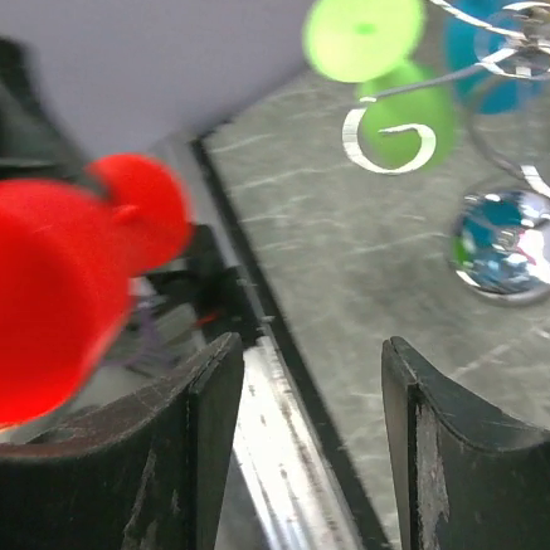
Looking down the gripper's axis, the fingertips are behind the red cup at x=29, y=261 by 2.1 cm.
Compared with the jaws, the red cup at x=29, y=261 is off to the left.
